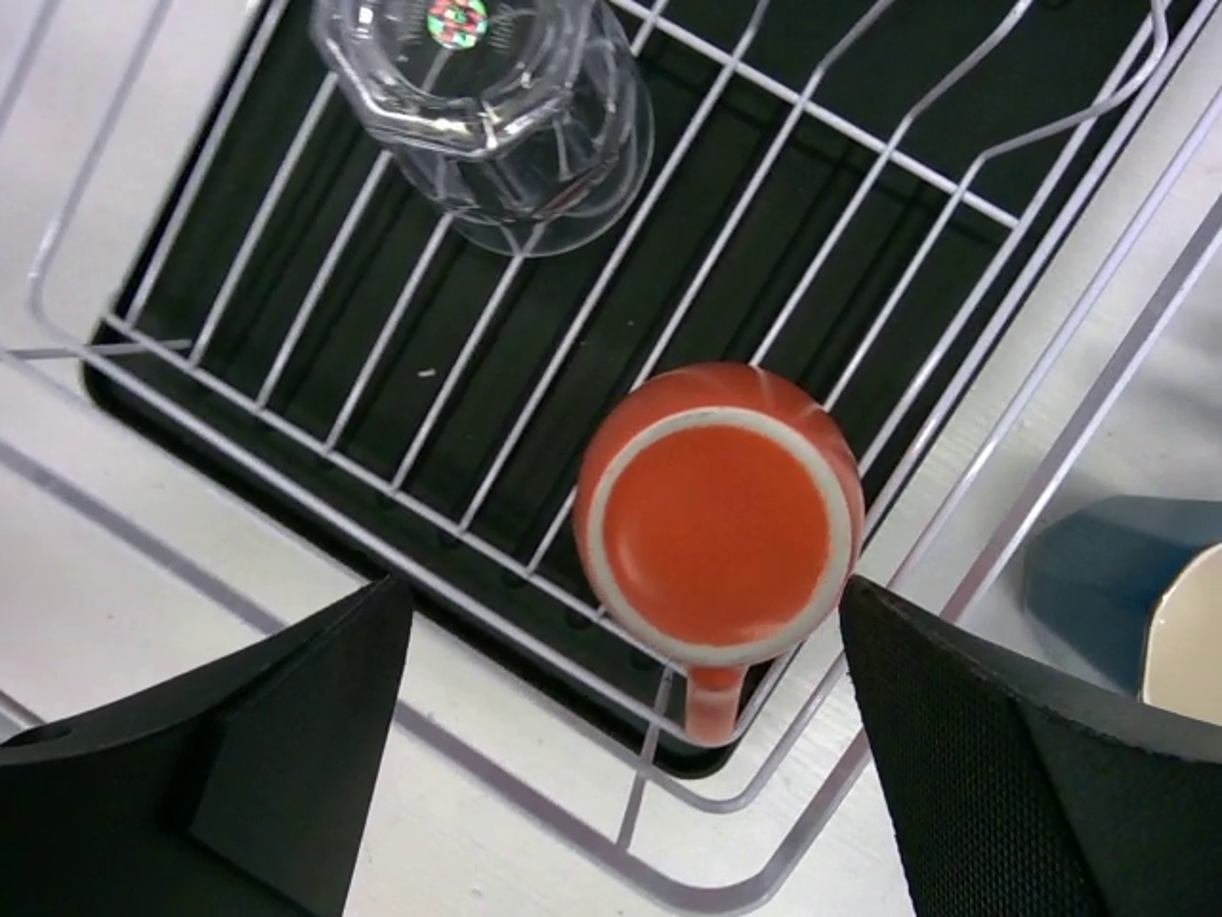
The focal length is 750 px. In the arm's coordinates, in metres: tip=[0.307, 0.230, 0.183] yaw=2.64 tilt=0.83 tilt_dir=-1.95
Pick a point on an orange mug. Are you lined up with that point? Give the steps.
Orange mug: pixel (716, 516)
Going straight down, the gripper lands at: (630, 546)
Gap right in the picture: about 0.019 m
Gap up in the picture: about 0.007 m
Picture right, in the arm's axes = (cos(yaw), sin(yaw)) = (cos(2.64), sin(2.64)) = (-0.877, 0.481)
Picture up, in the arm's axes = (-sin(yaw), cos(yaw)) = (-0.481, -0.877)
Move = gap right * picture right + gap up * picture up = 0.019 * (-0.877, 0.481) + 0.007 * (-0.481, -0.877) = (-0.020, 0.003) m
Goal = tip + move = (0.307, 0.230) + (-0.020, 0.003) = (0.287, 0.233) m
Distance to move = sqrt((-0.020)^2 + 0.003^2) = 0.02022 m
Lined up (within 0.02 m)? 0.02022 >= 0.02, so no
